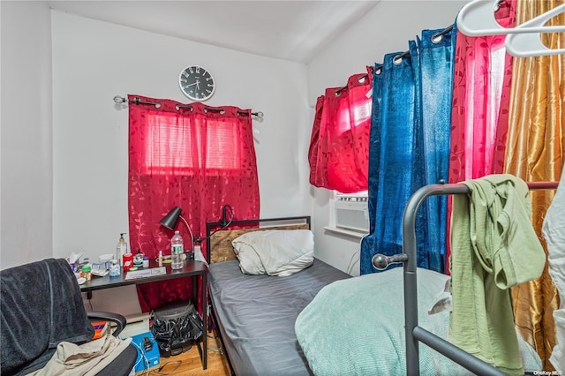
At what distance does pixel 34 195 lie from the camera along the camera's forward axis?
5.08 feet

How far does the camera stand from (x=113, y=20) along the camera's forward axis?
6.81ft

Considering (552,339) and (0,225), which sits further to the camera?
(0,225)

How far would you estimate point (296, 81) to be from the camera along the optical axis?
2830 millimetres

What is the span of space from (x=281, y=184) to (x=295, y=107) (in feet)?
2.97

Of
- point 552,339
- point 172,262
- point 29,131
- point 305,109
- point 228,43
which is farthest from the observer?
point 305,109

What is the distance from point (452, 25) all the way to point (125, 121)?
243 centimetres

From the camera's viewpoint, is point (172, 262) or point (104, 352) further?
point (172, 262)

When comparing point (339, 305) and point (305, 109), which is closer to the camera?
point (339, 305)

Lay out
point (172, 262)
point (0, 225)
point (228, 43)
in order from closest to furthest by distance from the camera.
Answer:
point (0, 225), point (172, 262), point (228, 43)

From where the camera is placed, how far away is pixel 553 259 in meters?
0.54

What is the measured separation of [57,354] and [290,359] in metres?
1.08

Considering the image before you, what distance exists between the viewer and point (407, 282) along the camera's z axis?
57cm

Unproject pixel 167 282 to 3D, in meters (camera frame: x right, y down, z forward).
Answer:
(-1.03, 0.85, 2.22)

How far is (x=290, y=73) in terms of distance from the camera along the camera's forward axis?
2.80 meters

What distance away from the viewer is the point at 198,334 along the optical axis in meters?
1.96

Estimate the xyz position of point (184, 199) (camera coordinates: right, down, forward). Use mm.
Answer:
(-898, 110, 2273)

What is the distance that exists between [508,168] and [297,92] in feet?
7.21

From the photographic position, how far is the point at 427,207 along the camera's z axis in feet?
4.58

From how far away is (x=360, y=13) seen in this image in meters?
2.00

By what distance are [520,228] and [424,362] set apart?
505mm

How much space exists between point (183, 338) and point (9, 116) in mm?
1771

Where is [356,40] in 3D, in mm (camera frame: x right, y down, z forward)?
(630, -1264, 2111)
